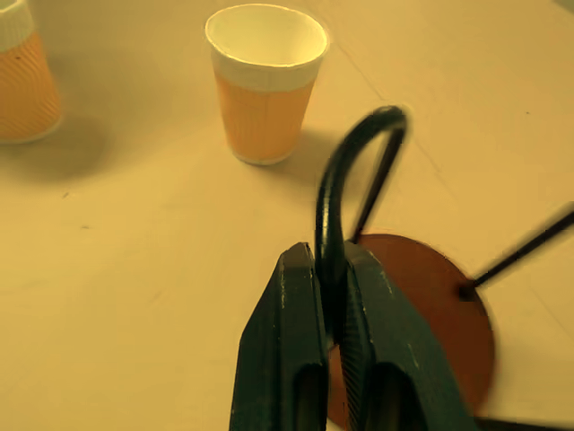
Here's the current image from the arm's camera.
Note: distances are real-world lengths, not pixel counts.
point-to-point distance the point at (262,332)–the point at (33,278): 7.4 inches.
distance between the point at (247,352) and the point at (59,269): 7.3 inches.
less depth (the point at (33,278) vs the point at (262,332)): The point at (262,332).
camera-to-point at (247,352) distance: 2.5 inches.
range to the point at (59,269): 7.9 inches.
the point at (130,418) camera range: 6.4 inches.
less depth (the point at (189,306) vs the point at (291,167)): The point at (189,306).
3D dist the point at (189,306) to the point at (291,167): 5.1 inches.
